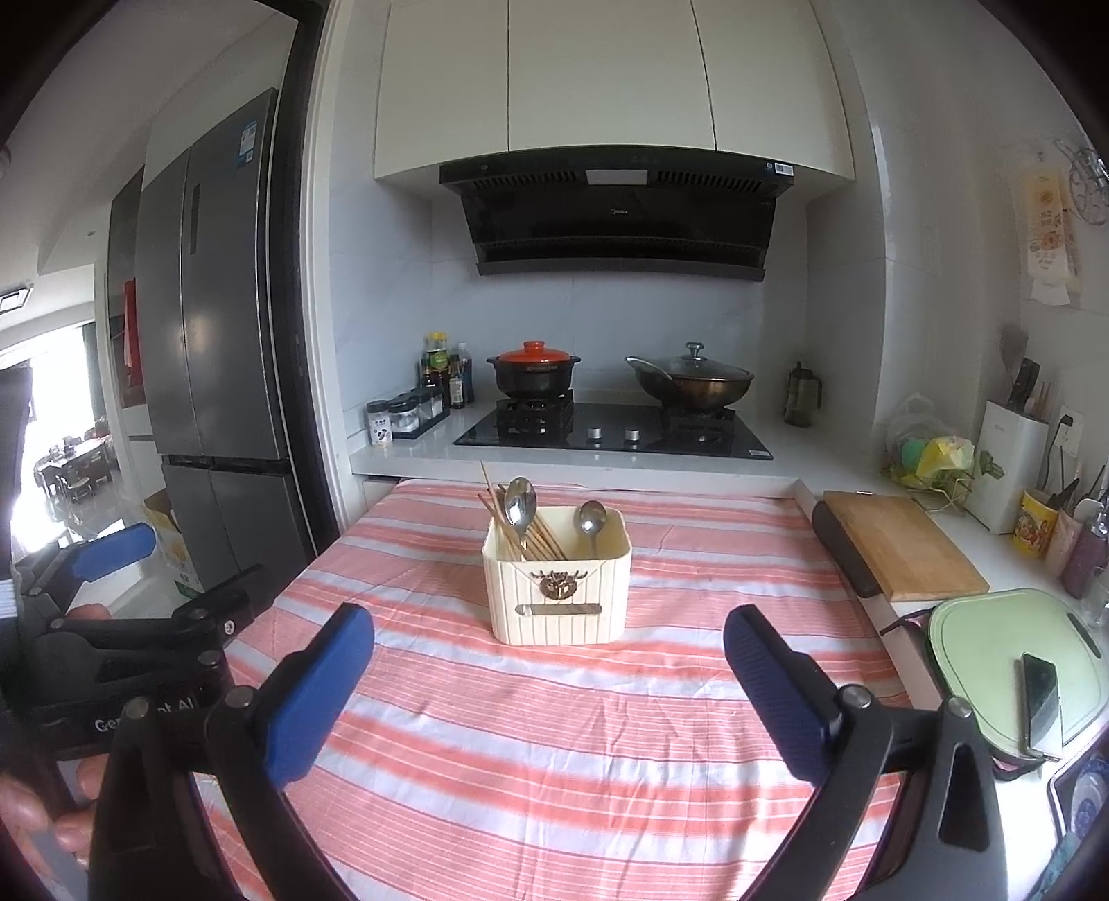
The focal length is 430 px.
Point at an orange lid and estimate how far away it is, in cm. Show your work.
Pixel: (537, 351)
Opposite edges: (506, 352), (565, 352)
Span in pixels = 565 - 506 = 59 px
True span ≈ 16.0 cm
Depth = focal length · true span / span in pixels = 430 · 16.0 / 59 = 116.6 cm
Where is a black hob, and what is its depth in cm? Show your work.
Pixel: (518, 423)
Opposite edges: (483, 418), (750, 431)
Span in pixels = √((750 - 483)² + (431 - 418)²) = 267 px
True span ≈ 74.8 cm
Depth = focal length · true span / span in pixels = 430 · 74.8 / 267 = 120.5 cm
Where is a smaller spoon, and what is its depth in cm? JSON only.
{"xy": [590, 518], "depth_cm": 54.3}
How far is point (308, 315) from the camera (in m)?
0.775
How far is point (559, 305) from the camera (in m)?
1.291
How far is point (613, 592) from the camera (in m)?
0.453
